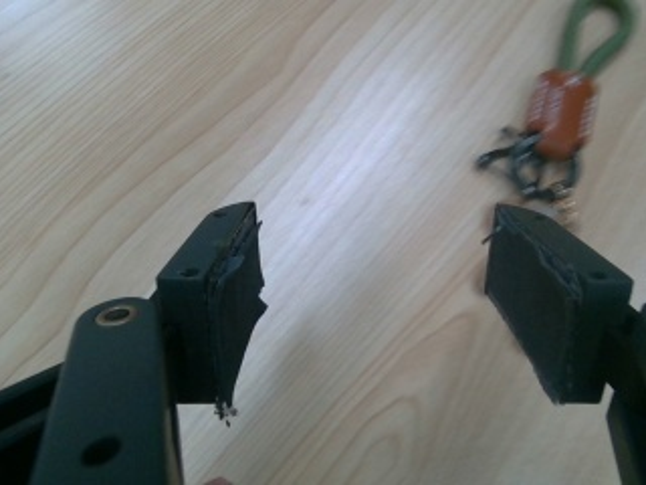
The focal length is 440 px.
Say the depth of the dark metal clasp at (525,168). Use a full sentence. The depth of the dark metal clasp at (525,168) is 6.9 inches.
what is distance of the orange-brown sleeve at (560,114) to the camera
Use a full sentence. In camera coordinates, the orange-brown sleeve at (560,114) has a depth of 6.9 inches.
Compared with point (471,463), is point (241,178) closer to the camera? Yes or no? no
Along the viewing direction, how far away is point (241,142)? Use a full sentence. The depth of point (241,142) is 7.2 inches.
